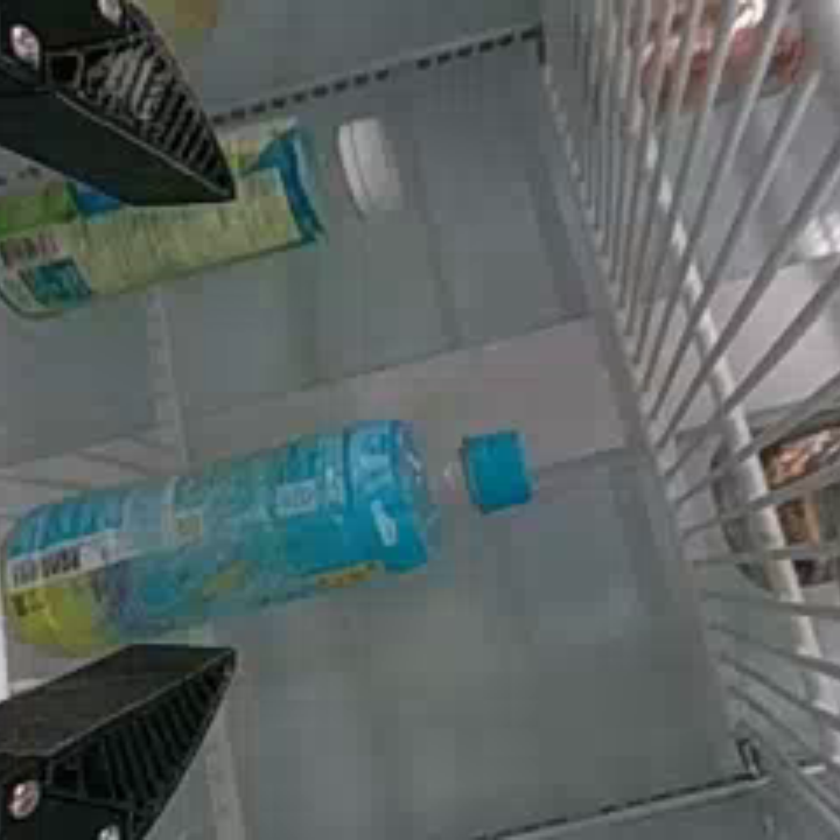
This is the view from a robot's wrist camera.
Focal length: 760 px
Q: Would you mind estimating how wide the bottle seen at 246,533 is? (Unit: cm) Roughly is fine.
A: 6
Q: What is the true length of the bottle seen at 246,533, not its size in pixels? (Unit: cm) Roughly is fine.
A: 20
